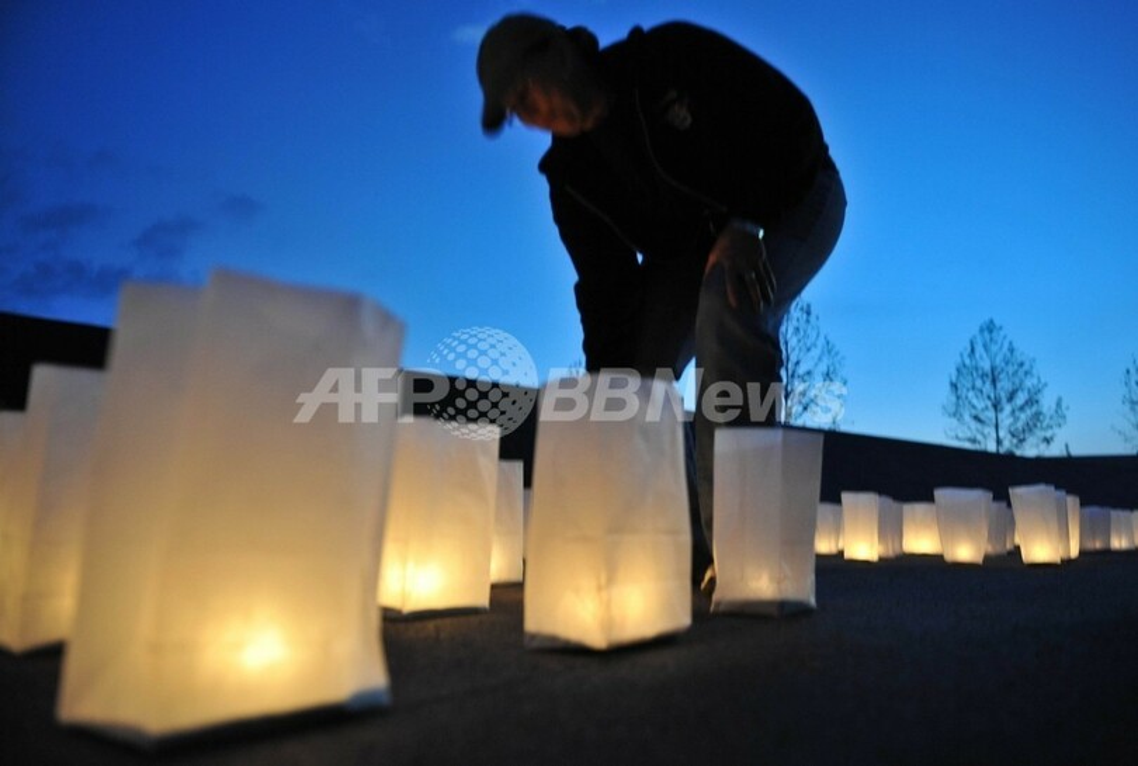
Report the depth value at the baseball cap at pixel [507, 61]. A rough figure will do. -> 2.2 m
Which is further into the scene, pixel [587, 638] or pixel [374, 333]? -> pixel [587, 638]
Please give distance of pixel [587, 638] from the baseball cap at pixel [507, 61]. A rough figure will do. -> 1.1 m
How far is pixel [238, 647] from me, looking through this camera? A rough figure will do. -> 1.4 m
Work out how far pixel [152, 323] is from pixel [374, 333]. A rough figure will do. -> 0.3 m
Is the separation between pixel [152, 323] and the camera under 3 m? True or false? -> true
